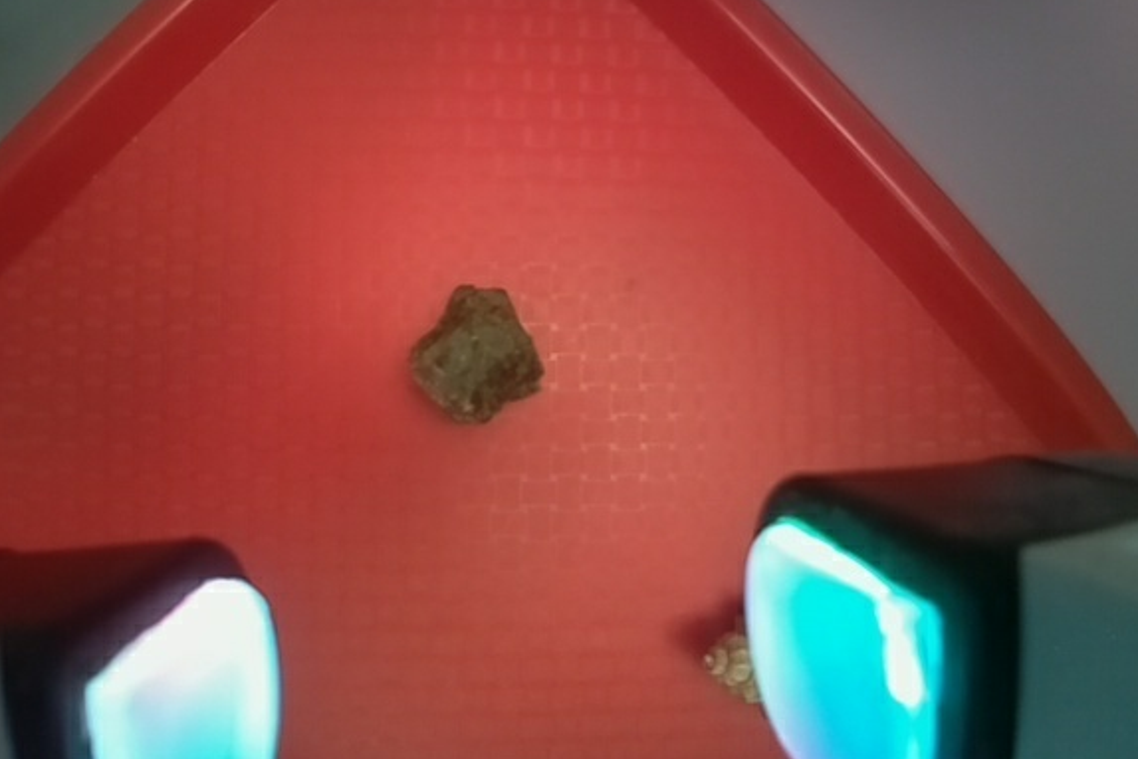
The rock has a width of 3.1 centimeters.
